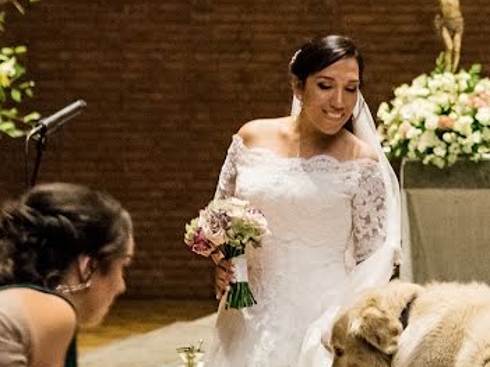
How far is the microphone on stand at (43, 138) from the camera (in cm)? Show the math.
Edge pixels: (85, 100), (28, 186)
True size ≈ 33.1 cm
Size in the image = sqrt((85 - 28)^2 + (186 - 100)^2) = 103 px
Focal length ≈ 1540 px
Depth = focal length * true size / size in the image = 1540 * 33.1 / 103 = 494.9 cm
